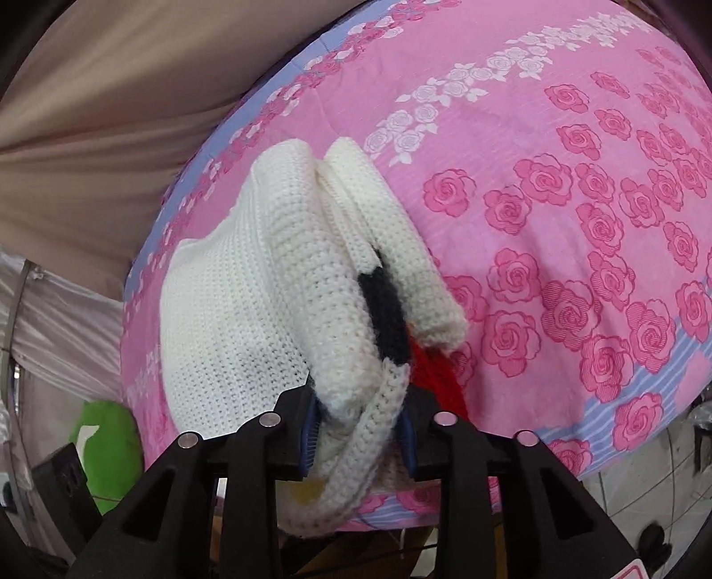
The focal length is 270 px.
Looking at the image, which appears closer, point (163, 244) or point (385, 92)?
point (385, 92)

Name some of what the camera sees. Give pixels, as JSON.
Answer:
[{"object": "black band", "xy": [385, 311]}, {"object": "beige curtain", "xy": [111, 88]}, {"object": "red band", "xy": [435, 379]}]

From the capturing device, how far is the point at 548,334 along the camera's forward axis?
0.109m

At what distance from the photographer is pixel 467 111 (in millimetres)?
162

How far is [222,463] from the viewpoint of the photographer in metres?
0.062

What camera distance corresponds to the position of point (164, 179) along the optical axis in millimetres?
618

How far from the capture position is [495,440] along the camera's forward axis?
0.069 meters

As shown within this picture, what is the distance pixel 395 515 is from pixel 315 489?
75 mm

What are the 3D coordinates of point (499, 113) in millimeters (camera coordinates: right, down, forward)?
(103, -134, 147)

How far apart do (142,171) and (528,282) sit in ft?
2.923

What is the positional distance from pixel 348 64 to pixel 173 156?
584 millimetres

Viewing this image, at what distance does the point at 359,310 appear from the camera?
11.0 centimetres

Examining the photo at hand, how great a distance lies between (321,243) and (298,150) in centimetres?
8.5

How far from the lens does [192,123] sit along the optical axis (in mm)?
500

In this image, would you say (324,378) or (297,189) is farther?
(297,189)

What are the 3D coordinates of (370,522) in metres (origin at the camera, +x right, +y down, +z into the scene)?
(0.009, 0.145, 0.135)

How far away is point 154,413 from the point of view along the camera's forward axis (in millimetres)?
345
